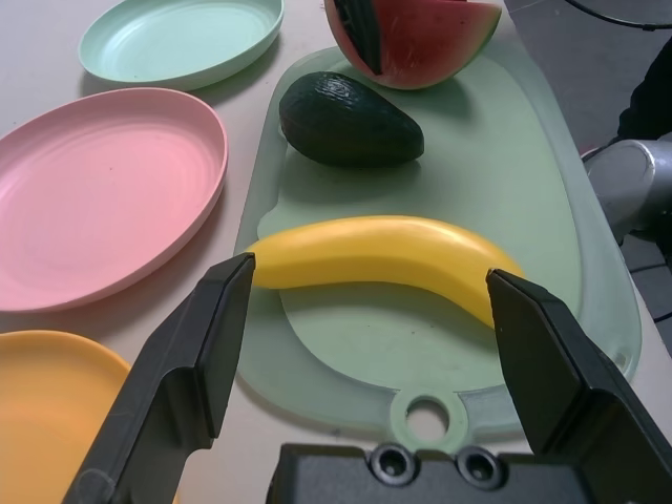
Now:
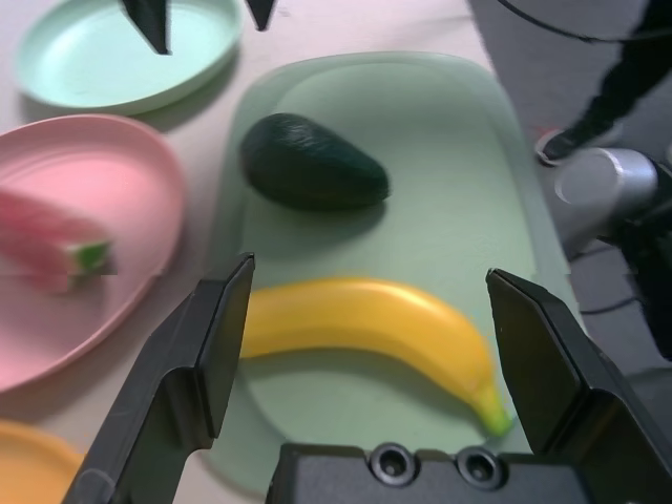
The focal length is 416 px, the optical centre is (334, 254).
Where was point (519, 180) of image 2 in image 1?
[552, 141]
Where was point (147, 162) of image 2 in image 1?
[193, 129]
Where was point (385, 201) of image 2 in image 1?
[421, 160]
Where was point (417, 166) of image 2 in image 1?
[450, 131]
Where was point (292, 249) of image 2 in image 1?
[328, 202]
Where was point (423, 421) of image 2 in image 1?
[459, 352]
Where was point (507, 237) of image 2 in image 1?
[541, 191]
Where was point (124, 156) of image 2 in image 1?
[171, 126]
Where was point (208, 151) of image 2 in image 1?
[249, 123]
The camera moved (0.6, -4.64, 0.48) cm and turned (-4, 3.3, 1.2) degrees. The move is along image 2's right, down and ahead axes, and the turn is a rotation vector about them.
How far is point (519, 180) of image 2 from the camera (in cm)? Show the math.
Same point in image 1: (552, 141)
Lens distortion: small
With the camera's turn undone = (552, 141) rotated by (4, -3.3, -1.2) degrees = (524, 109)
Disparity in y = 109 - 180 = -71 px
Pixels from centre = 109 - 254 = -145 px
Depth = (focal length × move down - pixels from centre × move ahead) / disparity = (416 × (-4.64) - (-145) × 0.48) / (-71) = (-1930.24 - (-69.6)) / (-71) = -1860.64 / (-71) = 26.2 cm
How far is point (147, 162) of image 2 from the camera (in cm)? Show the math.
Same point in image 1: (193, 129)
Lens distortion: small
With the camera's turn undone = (193, 129) rotated by (4, -3.3, -1.2) degrees = (159, 97)
Disparity in y = 97 - 162 = -65 px
Pixels from centre = 97 - 254 = -157 px
Depth = (focal length × move down - pixels from centre × move ahead) / disparity = (416 × (-4.64) - (-157) × 0.48) / (-65) = (-1930.24 - (-75.36)) / (-65) = -1854.88 / (-65) = 28.5 cm
